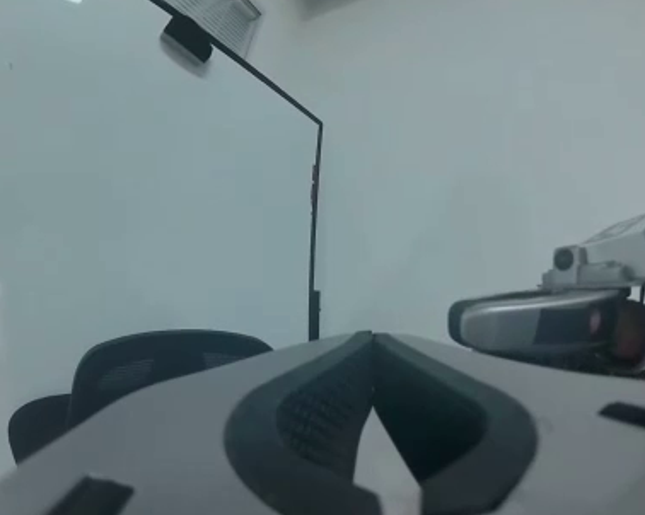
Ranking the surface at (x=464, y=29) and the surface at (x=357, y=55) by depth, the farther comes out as the surface at (x=357, y=55).
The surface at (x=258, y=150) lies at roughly 63 centimetres from the camera.
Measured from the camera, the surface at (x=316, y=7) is 113 centimetres away.
